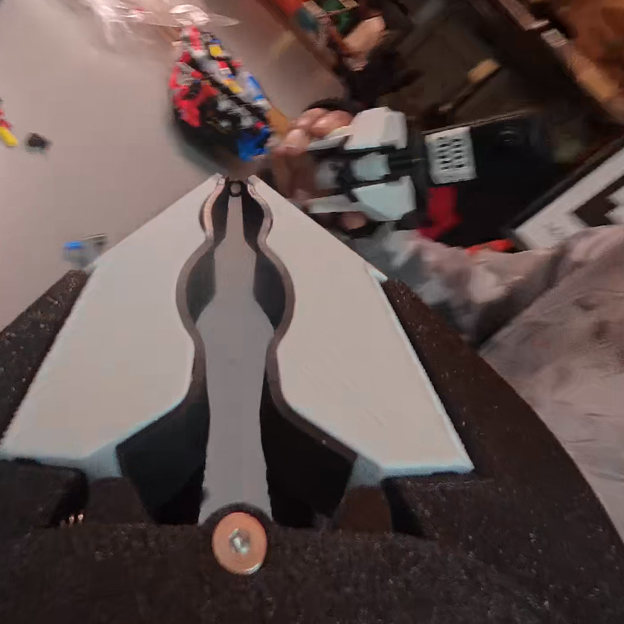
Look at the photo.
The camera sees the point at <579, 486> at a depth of 2.8 in.
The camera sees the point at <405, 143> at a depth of 13.0 in.
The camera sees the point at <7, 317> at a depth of 8.6 in.
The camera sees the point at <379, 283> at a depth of 3.9 in.
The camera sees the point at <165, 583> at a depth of 2.0 in.
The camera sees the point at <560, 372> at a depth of 15.2 in.
